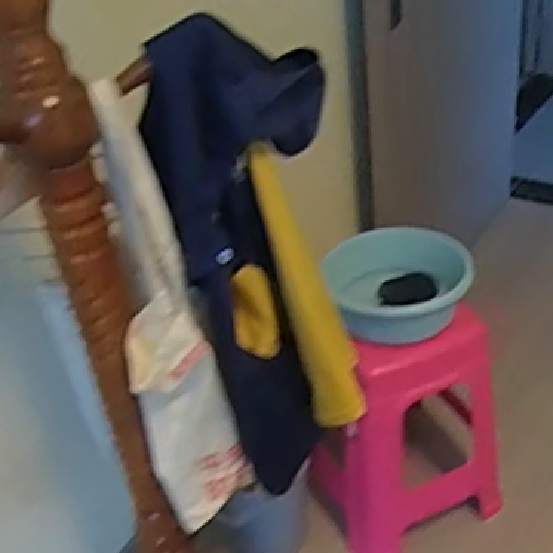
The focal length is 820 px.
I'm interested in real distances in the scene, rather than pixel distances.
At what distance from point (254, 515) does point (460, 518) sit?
423 mm

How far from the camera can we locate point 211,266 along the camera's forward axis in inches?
35.53

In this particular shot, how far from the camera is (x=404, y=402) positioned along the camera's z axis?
1417mm

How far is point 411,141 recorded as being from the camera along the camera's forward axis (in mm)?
2023

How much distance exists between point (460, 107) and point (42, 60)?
1655 mm

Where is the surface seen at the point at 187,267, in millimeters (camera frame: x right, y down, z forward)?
(-101, -10, 935)

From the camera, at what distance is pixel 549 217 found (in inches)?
92.45

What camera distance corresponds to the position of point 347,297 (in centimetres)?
153.5

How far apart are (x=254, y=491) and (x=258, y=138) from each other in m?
0.849

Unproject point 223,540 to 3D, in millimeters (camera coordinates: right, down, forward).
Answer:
(-99, 487, 1498)

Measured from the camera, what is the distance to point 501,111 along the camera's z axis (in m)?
2.577

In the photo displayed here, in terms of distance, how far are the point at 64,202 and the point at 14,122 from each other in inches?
4.13

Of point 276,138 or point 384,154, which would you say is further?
point 384,154

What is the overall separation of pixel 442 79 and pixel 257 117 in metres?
1.326

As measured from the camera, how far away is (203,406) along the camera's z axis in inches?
40.05

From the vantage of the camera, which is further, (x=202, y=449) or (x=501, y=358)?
(x=501, y=358)

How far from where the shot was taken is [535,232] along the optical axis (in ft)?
7.546

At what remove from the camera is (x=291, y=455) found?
1.108 meters

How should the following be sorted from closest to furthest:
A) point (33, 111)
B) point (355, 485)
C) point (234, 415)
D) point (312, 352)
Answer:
point (33, 111) → point (312, 352) → point (234, 415) → point (355, 485)

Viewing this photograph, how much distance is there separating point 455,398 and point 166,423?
0.669 metres

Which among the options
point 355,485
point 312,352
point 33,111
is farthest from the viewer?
point 355,485

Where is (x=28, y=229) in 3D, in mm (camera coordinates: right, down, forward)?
(-286, -54, 958)

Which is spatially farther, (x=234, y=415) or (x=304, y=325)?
(x=234, y=415)
